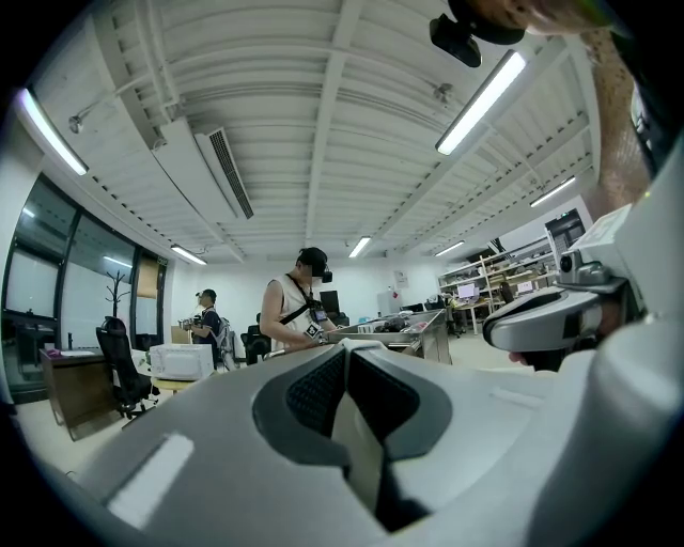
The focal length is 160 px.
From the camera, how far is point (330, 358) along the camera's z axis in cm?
8.4

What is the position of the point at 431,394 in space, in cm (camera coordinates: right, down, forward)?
(3.4, 5.0, 4.9)

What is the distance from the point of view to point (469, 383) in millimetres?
50

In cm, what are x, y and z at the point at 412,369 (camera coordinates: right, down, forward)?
(3.3, 4.9, 6.7)

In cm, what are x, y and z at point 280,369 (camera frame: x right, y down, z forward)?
(-3.0, 4.8, 6.7)

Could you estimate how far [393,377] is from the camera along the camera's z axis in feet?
0.21

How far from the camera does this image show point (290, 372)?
0.07 m

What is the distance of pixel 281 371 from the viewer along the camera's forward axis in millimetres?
65

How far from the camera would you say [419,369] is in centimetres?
6.6

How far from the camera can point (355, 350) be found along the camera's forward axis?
91mm

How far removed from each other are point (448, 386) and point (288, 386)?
0.220 feet

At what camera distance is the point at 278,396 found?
0.05 m

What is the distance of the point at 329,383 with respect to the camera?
8.1 cm
